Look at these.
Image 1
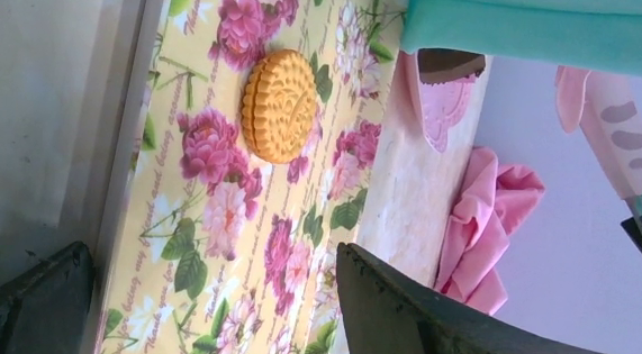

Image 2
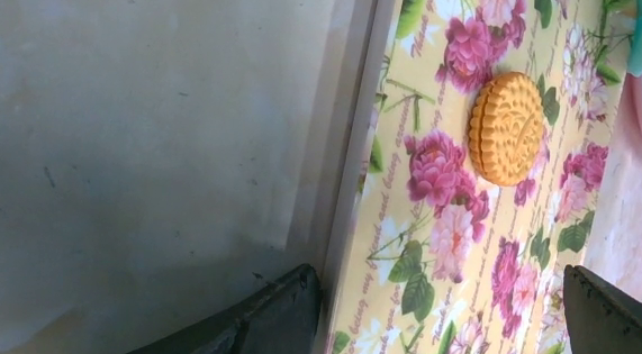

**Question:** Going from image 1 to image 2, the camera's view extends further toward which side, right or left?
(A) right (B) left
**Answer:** B

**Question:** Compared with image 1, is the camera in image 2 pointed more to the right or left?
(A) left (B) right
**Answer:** A

